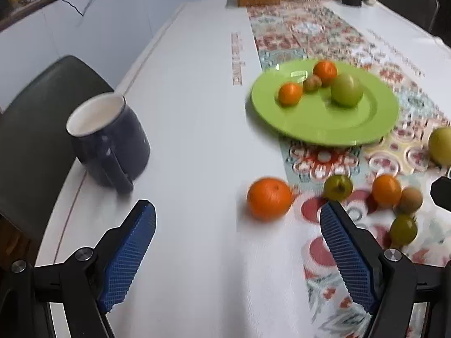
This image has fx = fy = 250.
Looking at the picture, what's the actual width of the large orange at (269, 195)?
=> Approximately 4.1 centimeters.
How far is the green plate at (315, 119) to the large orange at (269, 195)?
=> Looks like 15.5 centimeters.
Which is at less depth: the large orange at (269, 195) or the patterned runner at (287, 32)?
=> Pretty sure it's the large orange.
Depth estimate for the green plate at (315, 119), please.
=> Somewhere near 32.8 centimeters.
